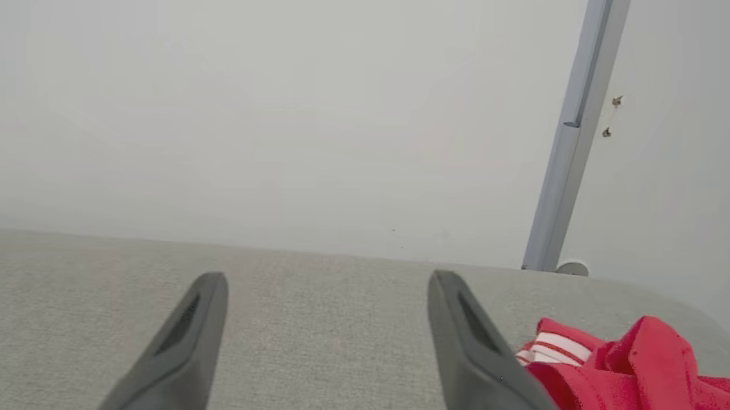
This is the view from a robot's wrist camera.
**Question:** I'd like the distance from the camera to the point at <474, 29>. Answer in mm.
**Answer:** Looks like 529 millimetres.

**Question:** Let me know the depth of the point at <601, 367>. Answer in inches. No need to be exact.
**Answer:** It's about 12 inches away.

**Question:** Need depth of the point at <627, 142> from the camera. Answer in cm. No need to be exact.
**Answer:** Roughly 62 centimetres.

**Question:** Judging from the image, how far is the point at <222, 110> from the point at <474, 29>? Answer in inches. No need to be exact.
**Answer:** I'd say 11 inches.

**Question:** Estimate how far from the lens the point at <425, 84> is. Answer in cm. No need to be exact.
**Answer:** Close to 55 centimetres.

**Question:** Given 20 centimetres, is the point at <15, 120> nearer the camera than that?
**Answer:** no

